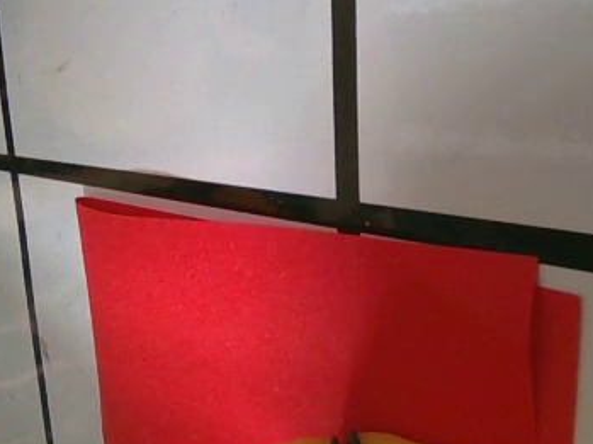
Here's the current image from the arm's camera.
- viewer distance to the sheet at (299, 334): 4 in.
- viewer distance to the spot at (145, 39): 4 in.
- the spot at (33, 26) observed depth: 5 in.
